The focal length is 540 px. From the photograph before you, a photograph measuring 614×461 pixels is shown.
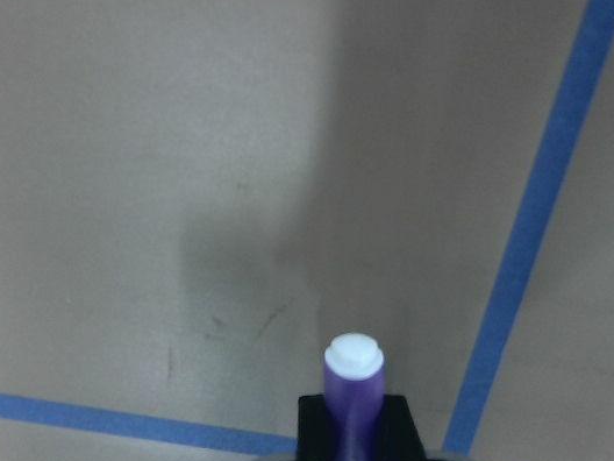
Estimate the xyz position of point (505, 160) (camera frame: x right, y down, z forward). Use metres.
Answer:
(0.056, -0.020, 0.153)

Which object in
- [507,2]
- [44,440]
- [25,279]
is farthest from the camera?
[44,440]

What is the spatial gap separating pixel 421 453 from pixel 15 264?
12.8cm

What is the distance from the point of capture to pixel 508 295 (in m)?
0.17

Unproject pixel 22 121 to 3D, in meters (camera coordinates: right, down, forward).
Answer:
(-0.078, -0.030, 0.149)

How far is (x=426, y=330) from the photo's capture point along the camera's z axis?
172 mm

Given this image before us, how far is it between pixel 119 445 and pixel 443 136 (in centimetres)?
14.8

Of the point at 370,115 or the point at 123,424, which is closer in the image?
the point at 370,115

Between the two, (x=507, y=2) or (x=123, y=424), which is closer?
(x=507, y=2)

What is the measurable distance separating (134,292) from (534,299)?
12.5cm

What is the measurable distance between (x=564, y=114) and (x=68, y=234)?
0.15m

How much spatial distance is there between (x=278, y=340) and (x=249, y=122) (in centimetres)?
6.9

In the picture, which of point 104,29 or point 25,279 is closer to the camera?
point 104,29

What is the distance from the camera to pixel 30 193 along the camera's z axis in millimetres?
156

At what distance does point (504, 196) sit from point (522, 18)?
48 mm

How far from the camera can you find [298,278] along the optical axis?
166 millimetres

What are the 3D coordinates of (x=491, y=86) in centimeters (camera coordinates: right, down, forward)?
(5.0, -3.9, 14.6)

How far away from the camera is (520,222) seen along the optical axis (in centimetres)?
16.0

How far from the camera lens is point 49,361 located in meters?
0.17

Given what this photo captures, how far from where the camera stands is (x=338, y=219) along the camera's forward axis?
15.9 centimetres

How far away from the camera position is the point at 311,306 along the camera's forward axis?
0.554ft

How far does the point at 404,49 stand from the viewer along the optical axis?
14.3 centimetres

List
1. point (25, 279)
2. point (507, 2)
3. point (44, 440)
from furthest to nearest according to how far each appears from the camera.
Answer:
1. point (44, 440)
2. point (25, 279)
3. point (507, 2)
